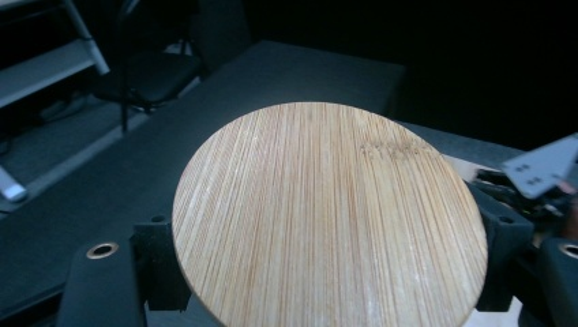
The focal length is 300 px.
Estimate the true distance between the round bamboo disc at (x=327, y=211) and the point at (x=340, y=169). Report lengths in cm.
Around 1.4 centimetres, point to point.
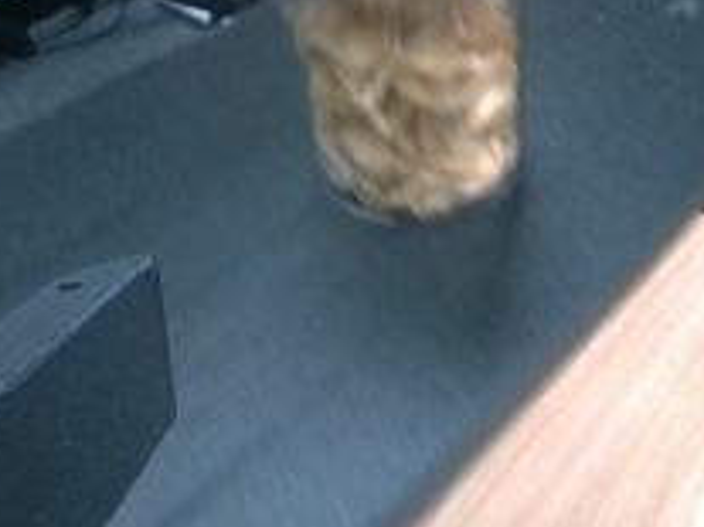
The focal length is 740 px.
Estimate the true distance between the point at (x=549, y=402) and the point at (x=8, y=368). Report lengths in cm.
Around 37.0 centimetres, point to point.
